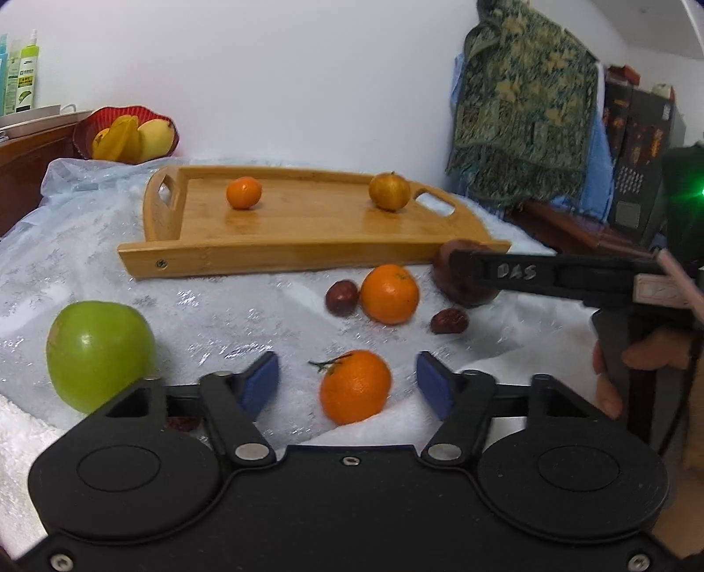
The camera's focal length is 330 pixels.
[request] To get the red bowl @ <99, 120> centred in the shot as soon as possible, should the camera turn right or left?
A) right
B) left
[reply] B) left
[request] Which vertical line of a 3x3 composition grid lies farther from the small bright orange @ <245, 189>: right or left?
A) left
B) right
[reply] B) right
